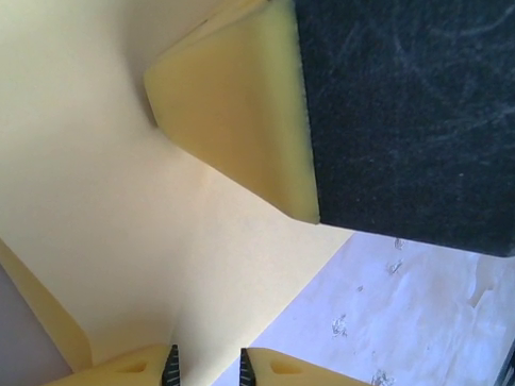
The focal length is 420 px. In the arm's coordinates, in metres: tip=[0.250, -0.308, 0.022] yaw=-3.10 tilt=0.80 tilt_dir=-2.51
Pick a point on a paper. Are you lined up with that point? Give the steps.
Paper: pixel (15, 83)
Spot straight below the gripper: (187, 356)
Offset right in the image ≈ -0.039 m
Offset up in the image ≈ 0.058 m
Image right, in the arm's axes = (cos(yaw), sin(yaw)) = (cos(-3.10), sin(-3.10)) = (-0.999, -0.042)
Image up, in the arm's axes = (-sin(yaw), cos(yaw)) = (0.042, -0.999)
Move = offset right × image right + offset up × image up = -0.039 × (-0.999, -0.042) + 0.058 × (0.042, -0.999) = (0.041, -0.056) m
Goal = tip + move = (0.250, -0.308) + (0.041, -0.056) = (0.291, -0.364) m
Length of the move = √(0.041² + (-0.056)²) = 0.069 m
Lined up (within 0.02 m)? 0.069 ≥ 0.02, so no
